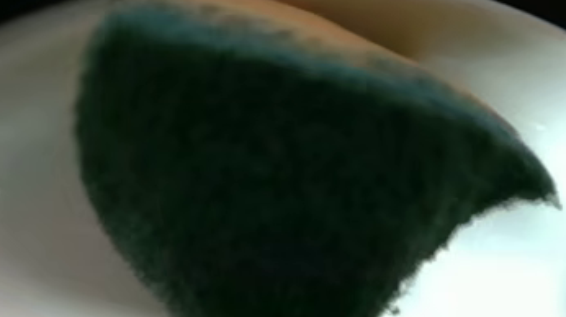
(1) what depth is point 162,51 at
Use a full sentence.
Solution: Point 162,51 has a depth from the camera of 7.1 centimetres.
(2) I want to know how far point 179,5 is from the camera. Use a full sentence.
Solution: Relative to the camera, point 179,5 sits at a depth of 7.3 centimetres.
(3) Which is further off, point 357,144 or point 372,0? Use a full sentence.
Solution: Of point 357,144 and point 372,0, the one farther from the camera is point 372,0.
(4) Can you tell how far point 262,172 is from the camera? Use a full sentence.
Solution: The range from the camera to point 262,172 is 6.7 centimetres.
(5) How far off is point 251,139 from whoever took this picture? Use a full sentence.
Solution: The distance from the camera to point 251,139 is 6.7 centimetres.
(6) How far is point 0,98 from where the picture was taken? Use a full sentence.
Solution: From where the picture was taken, point 0,98 is about 8.2 centimetres away.
